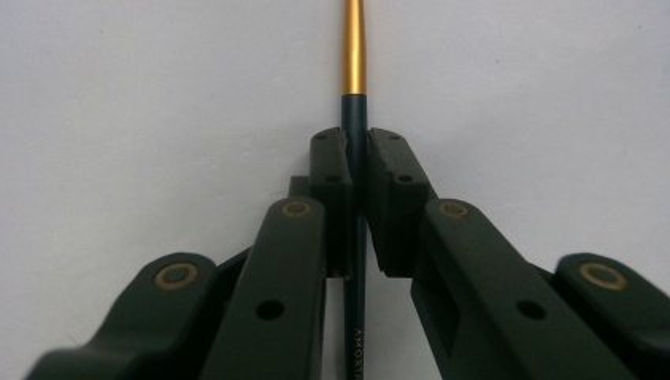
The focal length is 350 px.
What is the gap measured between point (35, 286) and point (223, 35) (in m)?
0.095

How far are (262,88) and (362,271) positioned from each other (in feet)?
0.203

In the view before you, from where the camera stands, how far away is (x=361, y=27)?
0.101 meters

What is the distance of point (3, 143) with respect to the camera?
3.94 inches

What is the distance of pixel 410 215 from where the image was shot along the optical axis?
3.10 inches

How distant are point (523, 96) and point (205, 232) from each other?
0.108 metres

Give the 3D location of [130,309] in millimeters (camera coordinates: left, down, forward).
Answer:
(32, 19, 53)

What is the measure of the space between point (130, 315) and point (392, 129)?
0.082 metres

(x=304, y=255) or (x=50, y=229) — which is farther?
(x=50, y=229)

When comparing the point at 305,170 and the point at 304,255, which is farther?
the point at 305,170

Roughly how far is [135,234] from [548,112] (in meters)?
0.135

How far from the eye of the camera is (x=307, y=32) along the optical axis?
0.102 m

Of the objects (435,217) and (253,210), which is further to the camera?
(253,210)

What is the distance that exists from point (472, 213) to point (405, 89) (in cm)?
4.8

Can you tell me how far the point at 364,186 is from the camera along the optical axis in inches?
3.88

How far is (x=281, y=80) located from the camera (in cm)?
10.3

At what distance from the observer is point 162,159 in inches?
4.07

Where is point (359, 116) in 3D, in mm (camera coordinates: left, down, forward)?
(-7, -20, 96)

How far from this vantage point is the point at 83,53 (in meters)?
0.099

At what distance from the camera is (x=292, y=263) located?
6.1 cm

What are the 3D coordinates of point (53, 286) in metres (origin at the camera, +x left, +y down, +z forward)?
(0.087, 0.030, 0.105)
